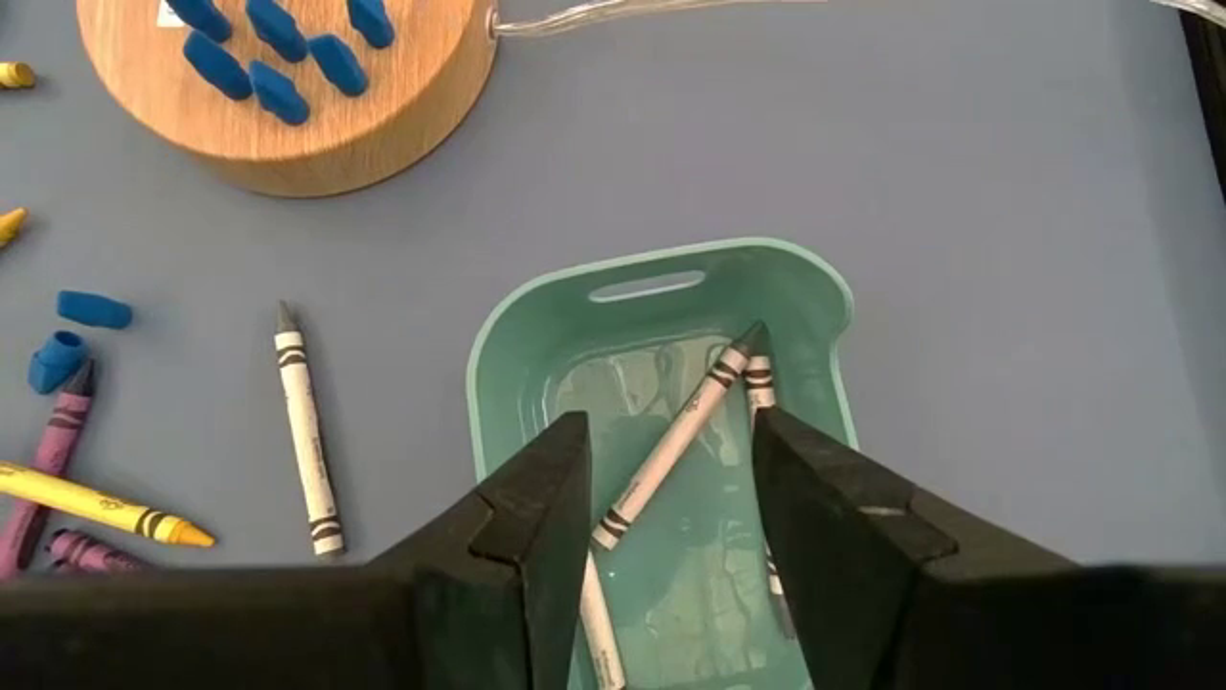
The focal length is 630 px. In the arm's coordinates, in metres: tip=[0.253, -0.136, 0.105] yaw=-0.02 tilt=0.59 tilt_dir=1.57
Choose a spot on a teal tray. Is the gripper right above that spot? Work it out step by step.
Teal tray: at (602, 338)
Spot straight below the gripper: (647, 471)
Error right in the image ≈ -0.016 m
Error up in the image ≈ 0.045 m
Image right, in the arm's axes = (cos(yaw), sin(yaw)) = (cos(-0.02), sin(-0.02)) = (1.000, -0.020)
Image up, in the arm's axes = (-sin(yaw), cos(yaw)) = (0.020, 1.000)
Move = error right × image right + error up × image up = -0.016 × (1.000, -0.020) + 0.045 × (0.020, 1.000) = (-0.015, 0.045) m
Target = tip + move = (0.253, -0.136) + (-0.015, 0.045) = (0.238, -0.091) m
Length of the move = √((-0.015)² + 0.045²) = 0.047 m
Lined up (within 0.02 m)? 0.047 ≥ 0.02, so no
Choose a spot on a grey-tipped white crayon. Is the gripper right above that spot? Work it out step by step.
Grey-tipped white crayon: at (725, 370)
Spot straight below the gripper: (647, 471)
Error right in the image ≈ 0.026 m
Error up in the image ≈ 0.034 m
Image right, in the arm's axes = (cos(yaw), sin(yaw)) = (cos(-0.02), sin(-0.02)) = (1.000, -0.020)
Image up, in the arm's axes = (-sin(yaw), cos(yaw)) = (0.020, 1.000)
Move = error right × image right + error up × image up = 0.026 × (1.000, -0.020) + 0.034 × (0.020, 1.000) = (0.027, 0.033) m
Target = tip + move = (0.253, -0.136) + (0.027, 0.033) = (0.280, -0.103) m
Length of the move = √(0.027² + 0.033²) = 0.043 m
Lined up (within 0.02 m)? 0.043 ≥ 0.02, so no
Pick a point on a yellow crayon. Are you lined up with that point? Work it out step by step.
Yellow crayon: at (31, 485)
Spot straight below the gripper: (647, 471)
Error right in the image ≈ -0.204 m
Error up in the image ≈ -0.007 m
Image right, in the arm's axes = (cos(yaw), sin(yaw)) = (cos(-0.02), sin(-0.02)) = (1.000, -0.020)
Image up, in the arm's axes = (-sin(yaw), cos(yaw)) = (0.020, 1.000)
Move = error right × image right + error up × image up = -0.204 × (1.000, -0.020) + (-0.007) × (0.020, 1.000) = (-0.204, -0.003) m
Target = tip + move = (0.253, -0.136) + (-0.204, -0.003) = (0.049, -0.139) m
Length of the move = √((-0.204)² + (-0.003)²) = 0.204 m
Lined up (within 0.02 m)? 0.204 ≥ 0.02, so no
